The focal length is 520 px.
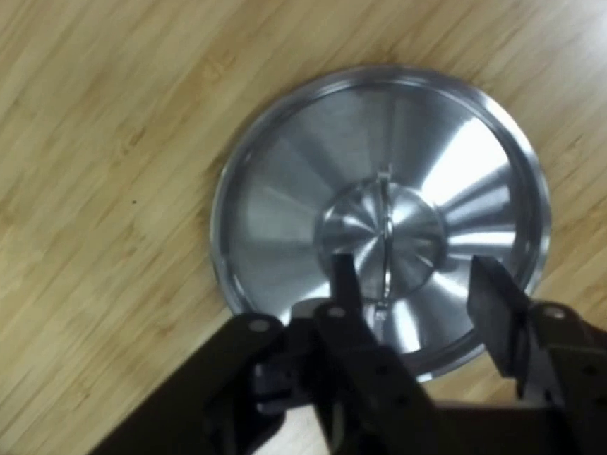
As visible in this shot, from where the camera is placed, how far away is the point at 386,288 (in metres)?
0.19

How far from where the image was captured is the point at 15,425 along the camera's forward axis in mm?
219

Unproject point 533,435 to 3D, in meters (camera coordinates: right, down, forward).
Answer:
(0.039, 0.036, 0.087)

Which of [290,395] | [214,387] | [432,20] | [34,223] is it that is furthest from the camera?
[34,223]

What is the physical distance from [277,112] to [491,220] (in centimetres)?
8.3

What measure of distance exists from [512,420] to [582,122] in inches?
4.95

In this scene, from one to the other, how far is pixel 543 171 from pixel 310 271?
9.1 centimetres

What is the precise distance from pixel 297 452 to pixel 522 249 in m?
0.12

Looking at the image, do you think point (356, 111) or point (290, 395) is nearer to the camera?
point (290, 395)

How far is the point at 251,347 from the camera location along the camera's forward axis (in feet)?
0.36

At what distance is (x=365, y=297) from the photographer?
0.617ft

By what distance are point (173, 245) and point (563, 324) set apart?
132 mm

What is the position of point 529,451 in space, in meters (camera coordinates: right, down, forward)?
(0.037, 0.037, 0.084)

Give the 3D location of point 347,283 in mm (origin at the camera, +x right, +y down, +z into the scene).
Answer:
(12, 16, 145)

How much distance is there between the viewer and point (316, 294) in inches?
7.47

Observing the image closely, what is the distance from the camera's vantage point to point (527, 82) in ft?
0.57

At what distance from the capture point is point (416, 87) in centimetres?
16.8

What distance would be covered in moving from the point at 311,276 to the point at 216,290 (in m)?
0.04

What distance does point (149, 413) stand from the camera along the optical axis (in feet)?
0.30

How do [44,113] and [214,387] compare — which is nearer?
[214,387]

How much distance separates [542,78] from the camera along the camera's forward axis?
0.17 m

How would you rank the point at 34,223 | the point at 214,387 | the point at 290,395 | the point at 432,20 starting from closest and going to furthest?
the point at 214,387
the point at 290,395
the point at 432,20
the point at 34,223
